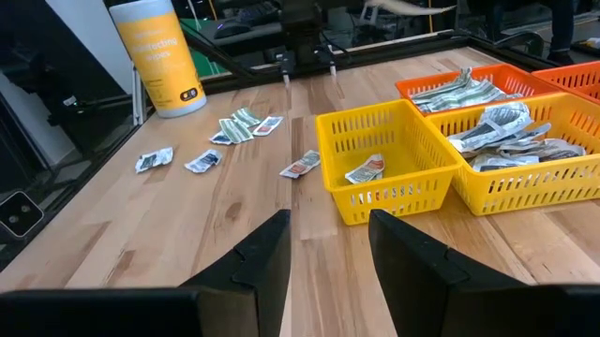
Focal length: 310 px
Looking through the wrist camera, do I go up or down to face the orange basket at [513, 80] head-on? Up.
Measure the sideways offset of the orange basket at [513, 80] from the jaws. Right 25.7 cm.
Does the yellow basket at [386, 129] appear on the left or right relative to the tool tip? Right.
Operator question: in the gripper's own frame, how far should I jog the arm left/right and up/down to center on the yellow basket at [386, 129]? Right 9.1 cm; down 3.1 cm.
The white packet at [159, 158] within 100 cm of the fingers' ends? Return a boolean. True
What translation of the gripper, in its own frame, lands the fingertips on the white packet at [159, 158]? Left 23.5 cm; down 9.4 cm; forward 35.2 cm.
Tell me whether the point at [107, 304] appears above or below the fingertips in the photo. Below.
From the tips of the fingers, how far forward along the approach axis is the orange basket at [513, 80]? About 30.9 cm.
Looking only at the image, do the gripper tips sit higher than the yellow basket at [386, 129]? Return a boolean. False.
